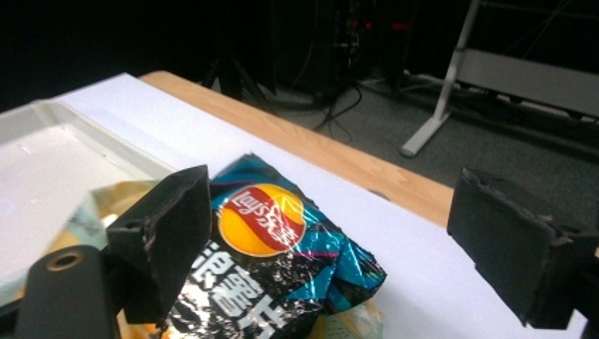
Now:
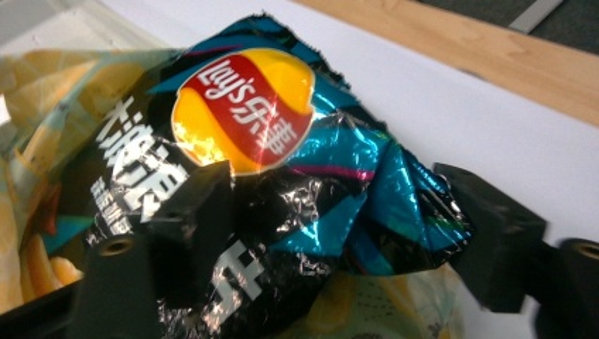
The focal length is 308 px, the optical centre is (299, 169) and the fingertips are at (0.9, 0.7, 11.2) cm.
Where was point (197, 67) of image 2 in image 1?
[226, 194]
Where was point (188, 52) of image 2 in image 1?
[215, 183]
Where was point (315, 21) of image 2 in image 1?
[276, 153]
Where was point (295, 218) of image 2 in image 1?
[301, 280]
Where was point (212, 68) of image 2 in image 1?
[239, 196]
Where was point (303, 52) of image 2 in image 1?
[285, 184]
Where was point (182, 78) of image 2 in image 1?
[220, 201]
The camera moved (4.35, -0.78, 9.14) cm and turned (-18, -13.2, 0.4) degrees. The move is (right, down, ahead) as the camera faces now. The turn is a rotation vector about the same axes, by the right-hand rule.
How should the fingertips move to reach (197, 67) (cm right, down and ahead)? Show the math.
Match in image 1: (226, 194)
Lens distortion: small
Without the rotation = (226, 194) rotated by (18, 13.2, -0.4) degrees = (298, 96)
Disparity in x = 298 − 197 = 101 px
Pixels from centre = 298 − 299 = -1 px
Depth = (focal length × move right − pixels from centre × move ahead) / disparity = (308 × 4.35 − (-1) × 9.14) / 101 = (1339.8 − (-9.14)) / 101 = 1348.94 / 101 = 13.4 cm
Right of the camera = (x − centre x) × depth / focal length = (197 − 299) × 13.4 / 308 = -4.4 cm
Down from the camera = (y − centre y) × depth / focal length = (67 − 169) × 13.4 / 308 = -4.4 cm
From the fingertips = (right, down, depth) − fingertips = (-4.4, -4.4, 13.4) − (0.9, 0.7, 11.2) = (-5.3, -5.1, 2.2) cm
Between the fingers? no
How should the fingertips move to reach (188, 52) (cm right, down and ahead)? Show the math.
Match in image 1: (215, 183)
Lens distortion: small
Without the rotation = (215, 183) rotated by (18, 13.2, -0.4) degrees = (287, 85)
Disparity in x = 287 − 188 = 99 px
Pixels from centre = 287 − 299 = -12 px
Depth = (focal length × move right − pixels from centre × move ahead) / disparity = (308 × 4.35 − (-12) × 9.14) / 99 = (1339.8 − (-109.68)) / 99 = 1449.48 / 99 = 14.6 cm
Right of the camera = (x − centre x) × depth / focal length = (188 − 299) × 14.6 / 308 = -5.3 cm
Down from the camera = (y − centre y) × depth / focal length = (52 − 169) × 14.6 / 308 = -5.5 cm
From the fingertips = (right, down, depth) − fingertips = (-5.3, -5.5, 14.6) − (0.9, 0.7, 11.2) = (-6.2, -6.2, 3.4) cm
Between the fingers? no
